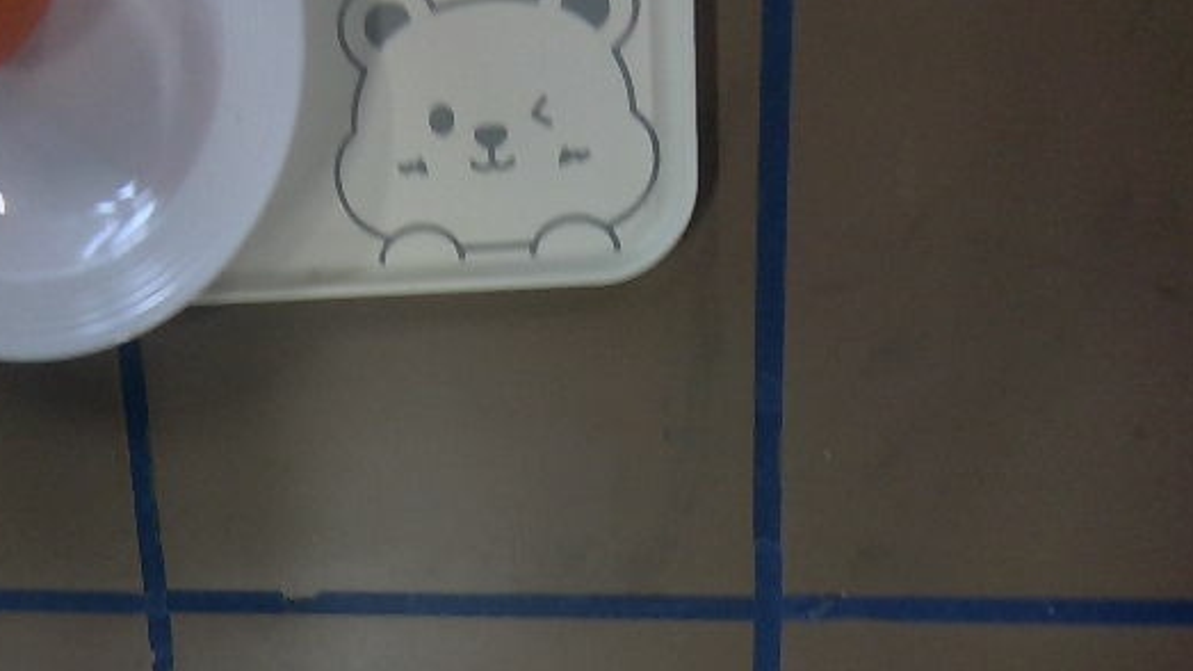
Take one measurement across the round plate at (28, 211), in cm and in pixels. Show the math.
Real span ≈ 12.5 cm
Edges: (44, 23), (44, 359)
Span in pixels = 359 - 23 = 336 px
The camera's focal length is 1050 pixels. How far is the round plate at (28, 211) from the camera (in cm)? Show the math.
Distance from the camera = focal length * real span / span in pixels = 1050 * 12.5 / 336 = 39.1 cm
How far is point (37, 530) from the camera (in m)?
0.433
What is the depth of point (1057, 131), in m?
0.343
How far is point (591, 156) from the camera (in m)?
0.364
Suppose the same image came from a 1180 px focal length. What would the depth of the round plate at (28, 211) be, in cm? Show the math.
Distance from the camera = focal length * real span / span in pixels = 1180 * 12.5 / 336 = 43.9 cm
